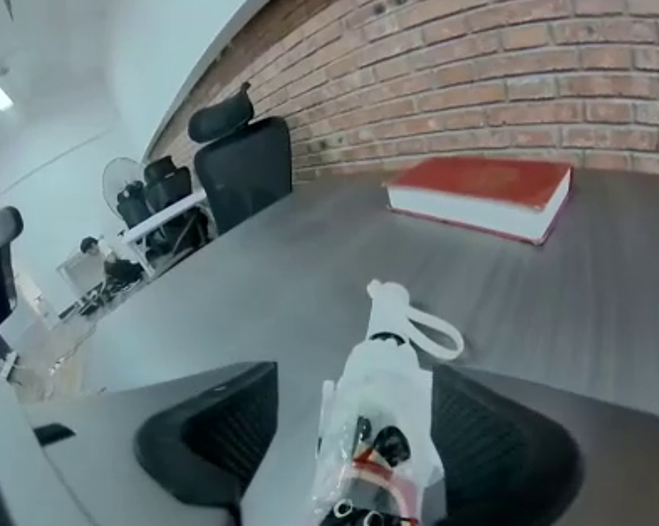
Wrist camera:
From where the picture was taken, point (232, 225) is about 114cm away.
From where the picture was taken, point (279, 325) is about 32cm away.
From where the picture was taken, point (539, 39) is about 32cm away.
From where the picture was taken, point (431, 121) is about 63cm away.
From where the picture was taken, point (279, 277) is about 41cm away.
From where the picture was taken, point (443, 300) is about 25cm away.
